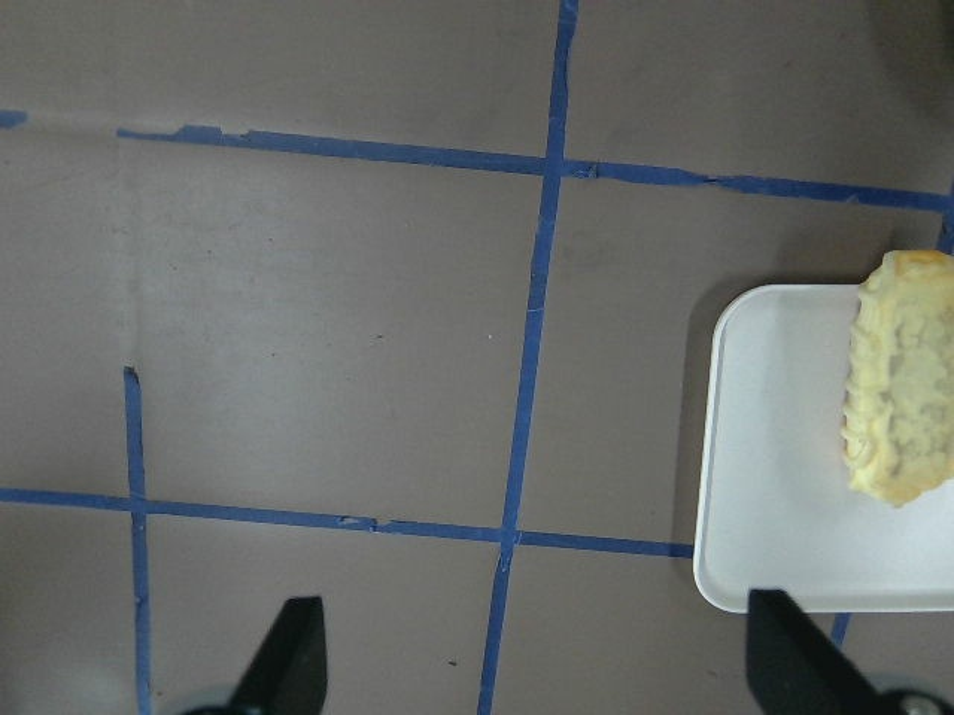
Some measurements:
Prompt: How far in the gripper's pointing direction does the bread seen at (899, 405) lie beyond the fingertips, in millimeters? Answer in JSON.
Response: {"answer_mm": 233}

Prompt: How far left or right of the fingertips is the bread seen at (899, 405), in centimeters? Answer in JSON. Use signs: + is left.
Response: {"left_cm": -22.4}

